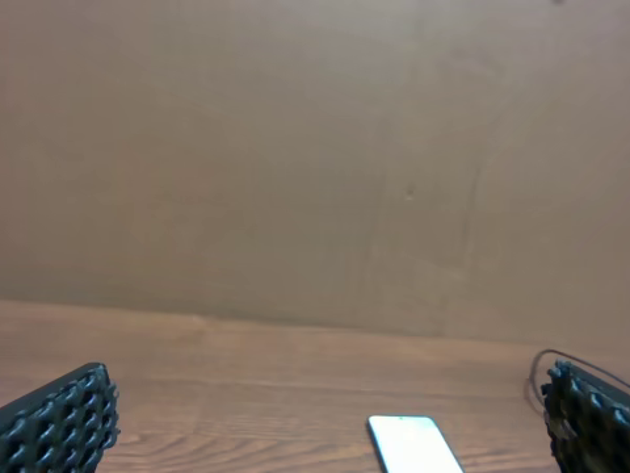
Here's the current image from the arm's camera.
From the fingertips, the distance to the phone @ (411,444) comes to 15 inches.
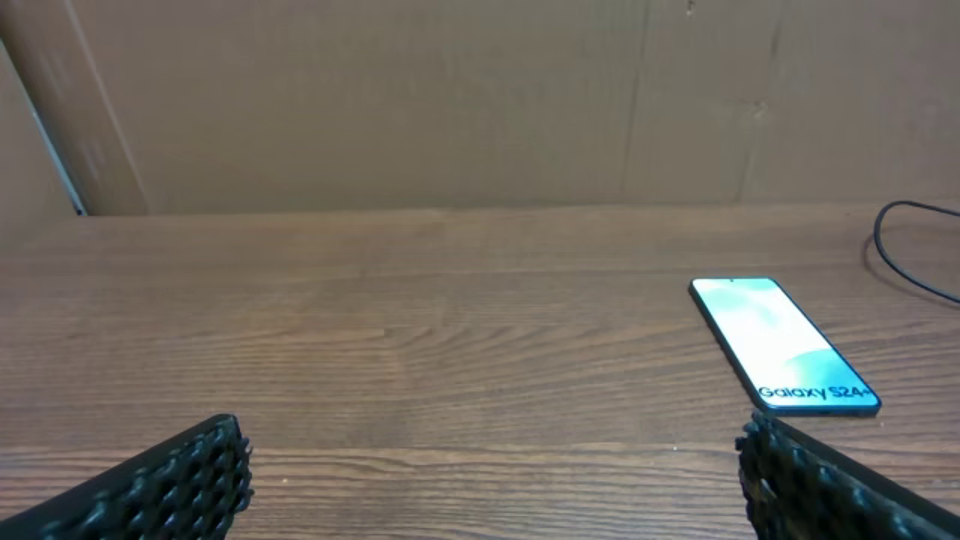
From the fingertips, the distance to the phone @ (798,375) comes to 13 inches.
